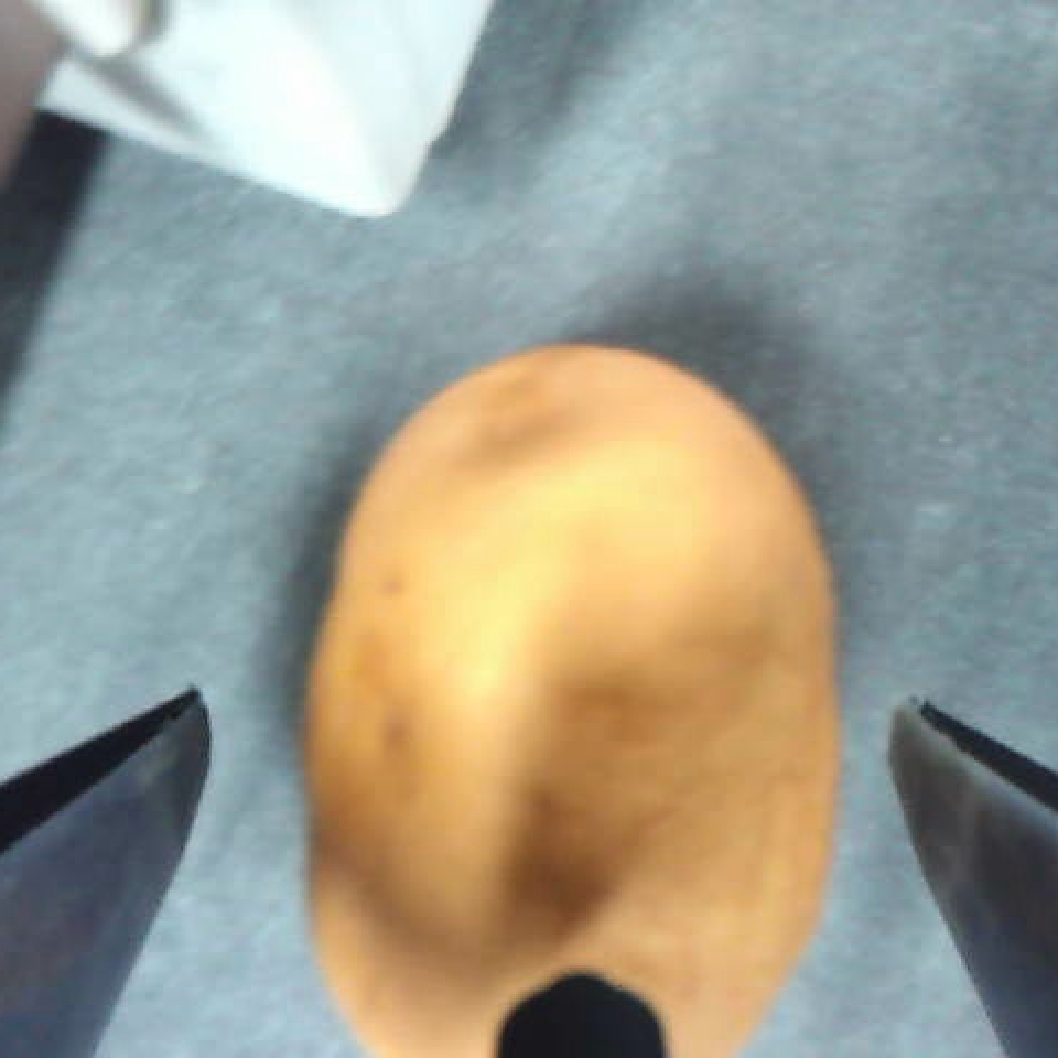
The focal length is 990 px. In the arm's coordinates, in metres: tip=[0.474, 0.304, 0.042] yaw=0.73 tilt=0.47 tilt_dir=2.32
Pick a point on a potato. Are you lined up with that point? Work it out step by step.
Potato: pixel (574, 754)
Where the gripper would land: (567, 717)
Gap right in the image ≈ 0.001 m
Gap up in the image ≈ 0.001 m
Image right, in the arm's axes = (cos(yaw), sin(yaw)) = (cos(0.73), sin(0.73)) = (0.745, 0.667)
Image up, in the arm's axes = (-sin(yaw), cos(yaw)) = (-0.667, 0.745)
Move = gap right * image right + gap up * image up = 0.001 * (0.745, 0.667) + 0.001 * (-0.667, 0.745) = (0.000, 0.001) m
Target = tip + move = (0.474, 0.304) + (0.000, 0.001) = (0.474, 0.305) m
Length of the move = sqrt(0.000^2 + 0.001^2) = 0.001 m
Lined up (within 0.02 m)? 0.001 < 0.02, so yes
